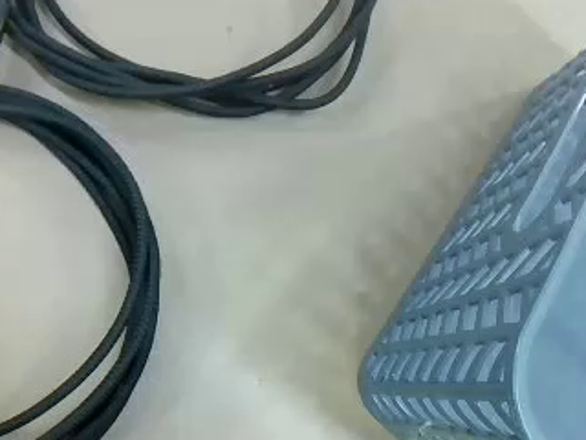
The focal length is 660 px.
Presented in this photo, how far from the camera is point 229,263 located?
10.21 inches

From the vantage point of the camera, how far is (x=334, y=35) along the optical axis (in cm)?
29.7

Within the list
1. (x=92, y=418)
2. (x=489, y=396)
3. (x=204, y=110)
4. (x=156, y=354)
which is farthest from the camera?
(x=204, y=110)

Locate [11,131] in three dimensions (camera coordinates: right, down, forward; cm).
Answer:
(-11.1, -3.7, 24.6)

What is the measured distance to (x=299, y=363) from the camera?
259mm

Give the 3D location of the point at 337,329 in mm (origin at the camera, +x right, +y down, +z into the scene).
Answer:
(19, 44, 266)

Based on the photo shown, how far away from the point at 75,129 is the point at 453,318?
0.151 metres

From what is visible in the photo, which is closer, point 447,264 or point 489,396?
point 489,396

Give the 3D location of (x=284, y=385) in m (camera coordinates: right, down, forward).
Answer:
(-0.003, 0.065, 0.255)

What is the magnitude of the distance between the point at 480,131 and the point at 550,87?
0.040 m

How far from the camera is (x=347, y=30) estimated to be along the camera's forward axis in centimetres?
27.9

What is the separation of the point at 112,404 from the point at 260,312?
6.9 centimetres

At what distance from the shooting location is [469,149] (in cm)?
30.4

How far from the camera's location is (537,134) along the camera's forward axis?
0.256 m

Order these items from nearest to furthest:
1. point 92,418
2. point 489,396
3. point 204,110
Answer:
point 489,396
point 92,418
point 204,110

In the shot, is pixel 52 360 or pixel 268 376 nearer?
pixel 52 360

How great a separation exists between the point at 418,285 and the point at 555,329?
81 mm

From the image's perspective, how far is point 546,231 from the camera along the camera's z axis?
0.581ft

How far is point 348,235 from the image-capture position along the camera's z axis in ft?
0.908

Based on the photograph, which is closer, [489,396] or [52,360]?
[489,396]

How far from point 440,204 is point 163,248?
0.124 meters

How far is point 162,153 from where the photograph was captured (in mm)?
262

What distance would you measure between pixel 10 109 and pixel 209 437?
147mm
